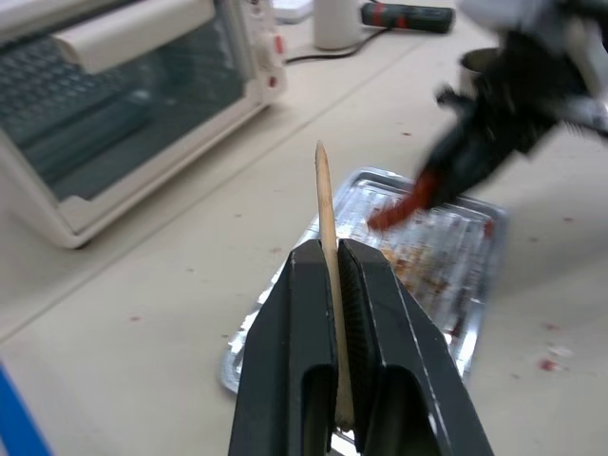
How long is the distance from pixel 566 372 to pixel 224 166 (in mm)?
349

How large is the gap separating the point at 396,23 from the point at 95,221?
579mm

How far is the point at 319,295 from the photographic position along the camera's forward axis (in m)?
0.070

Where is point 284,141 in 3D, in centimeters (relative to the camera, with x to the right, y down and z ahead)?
(-1.3, -10.6, 43.8)

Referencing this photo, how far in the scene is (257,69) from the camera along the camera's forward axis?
1.386 feet

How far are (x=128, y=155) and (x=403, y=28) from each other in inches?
20.79

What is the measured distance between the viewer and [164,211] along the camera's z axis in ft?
1.226

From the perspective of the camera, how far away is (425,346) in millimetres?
63

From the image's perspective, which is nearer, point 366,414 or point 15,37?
point 366,414

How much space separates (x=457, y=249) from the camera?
28.7 cm

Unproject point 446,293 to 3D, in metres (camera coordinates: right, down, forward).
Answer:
(0.106, 0.043, 0.261)

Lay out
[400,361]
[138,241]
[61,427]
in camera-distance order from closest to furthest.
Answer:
[400,361] → [61,427] → [138,241]

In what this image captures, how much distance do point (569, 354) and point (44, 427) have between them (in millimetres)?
326

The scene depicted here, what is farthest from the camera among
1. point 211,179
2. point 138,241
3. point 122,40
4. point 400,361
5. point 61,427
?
point 211,179

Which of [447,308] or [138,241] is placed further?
[138,241]

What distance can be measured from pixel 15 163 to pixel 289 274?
0.296m

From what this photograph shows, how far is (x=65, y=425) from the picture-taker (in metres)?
0.232

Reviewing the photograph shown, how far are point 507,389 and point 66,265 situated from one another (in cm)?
35.9

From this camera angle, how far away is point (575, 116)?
0.653 feet

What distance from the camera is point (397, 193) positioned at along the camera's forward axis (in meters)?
0.338

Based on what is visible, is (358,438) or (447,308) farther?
(447,308)

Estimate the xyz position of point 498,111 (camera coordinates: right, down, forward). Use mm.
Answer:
(122, -73, 221)

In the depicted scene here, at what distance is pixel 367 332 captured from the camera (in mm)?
65
